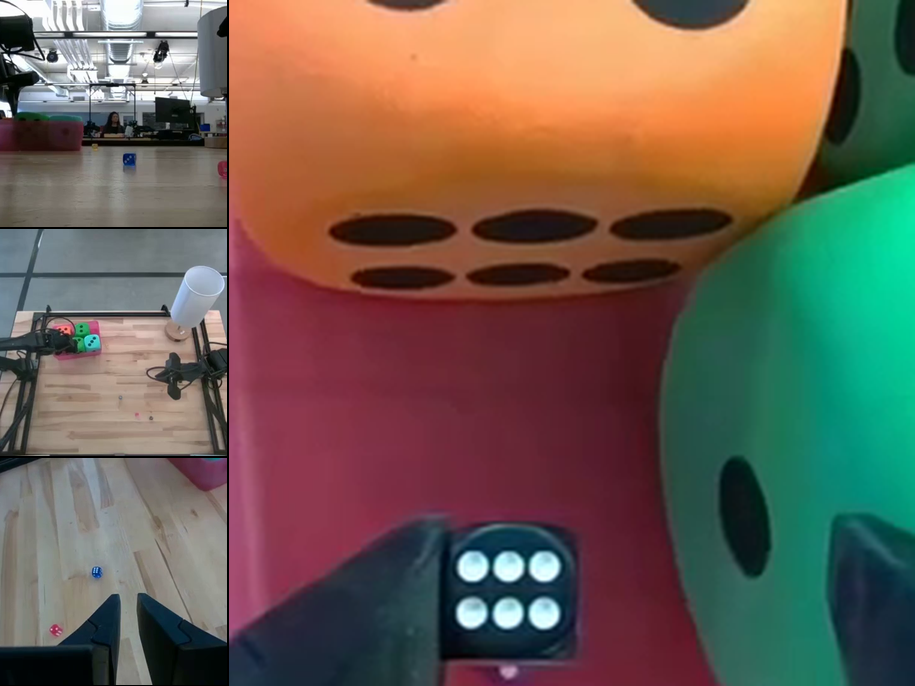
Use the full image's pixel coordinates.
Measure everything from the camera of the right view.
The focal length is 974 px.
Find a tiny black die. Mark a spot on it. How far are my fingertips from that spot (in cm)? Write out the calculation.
Where the fingertips would meet: pixel (651, 550), depth: about 11.0 cm
Tiny black die: pixel (515, 591), depth: about 9.9 cm
Ahead = object depth - fingertip depth = 9.9 - 11.0 = -1.1 cm
Right of the fingertips: about -1.5 cm
Down from the fingertips: about 0.2 cm
Distance = sqrt(ahead^2 + right^2 + down^2) = sqrt((-1.1)^2 + (-1.5)^2 + 0.2^2) = 1.9 cm
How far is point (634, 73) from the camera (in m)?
0.110
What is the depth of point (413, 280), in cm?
16.1
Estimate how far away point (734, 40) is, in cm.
11.4
